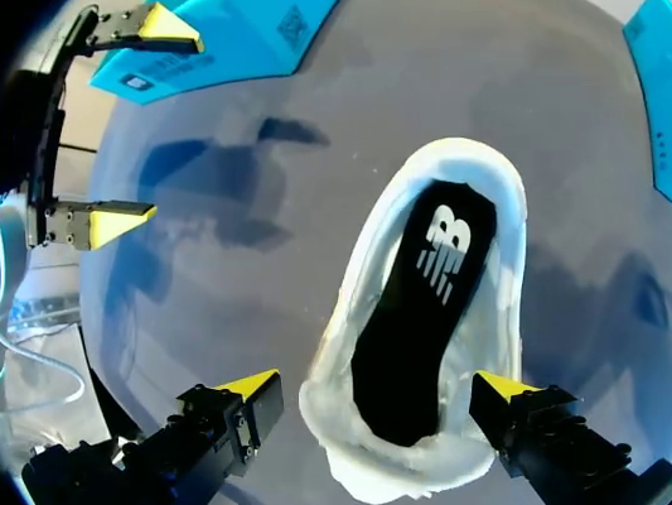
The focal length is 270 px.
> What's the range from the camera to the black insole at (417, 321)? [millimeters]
164 millimeters
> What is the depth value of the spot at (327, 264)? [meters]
0.224 meters
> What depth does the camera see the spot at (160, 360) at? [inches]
12.3 inches
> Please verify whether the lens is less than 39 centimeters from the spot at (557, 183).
Yes
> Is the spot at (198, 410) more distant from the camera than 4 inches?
No
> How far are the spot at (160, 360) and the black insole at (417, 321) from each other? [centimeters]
37.2 centimeters
